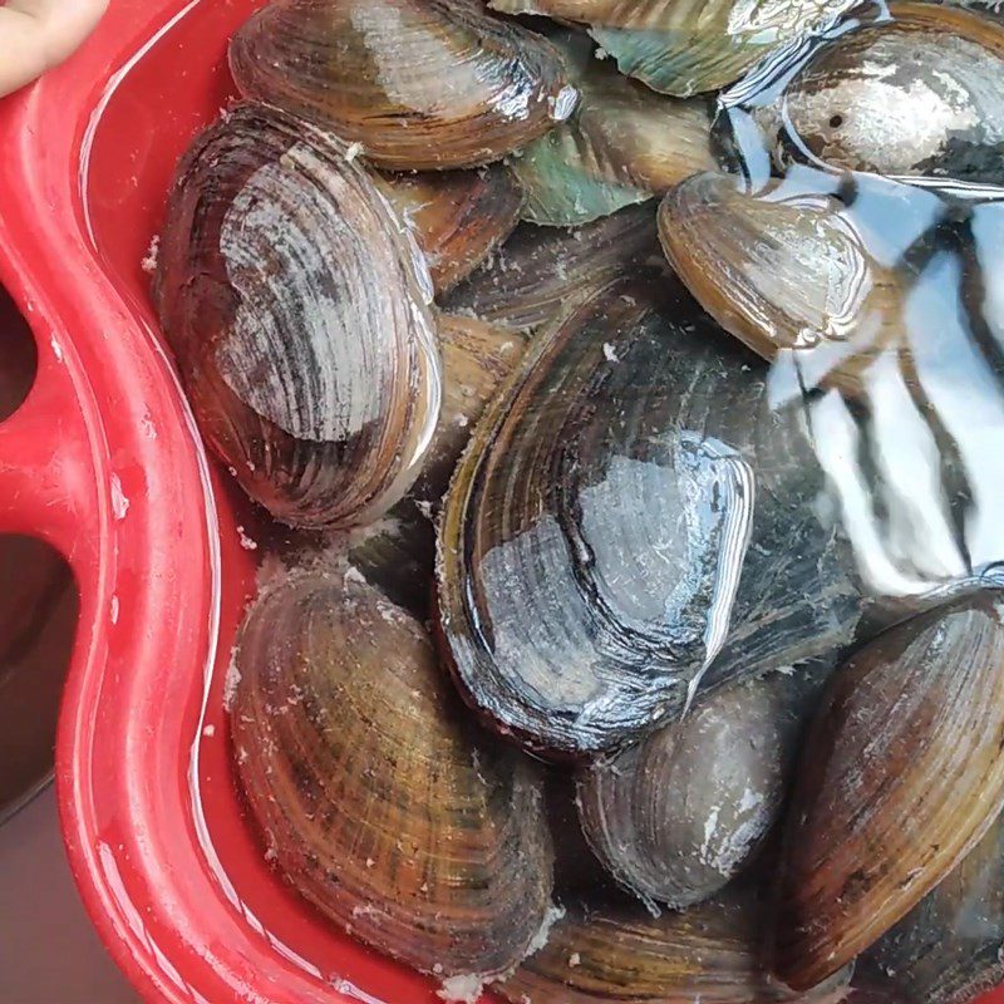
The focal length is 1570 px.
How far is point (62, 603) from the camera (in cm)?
49.3
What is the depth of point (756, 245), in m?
0.40
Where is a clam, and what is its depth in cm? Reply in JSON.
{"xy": [633, 528], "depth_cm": 38.4}
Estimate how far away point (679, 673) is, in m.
0.38
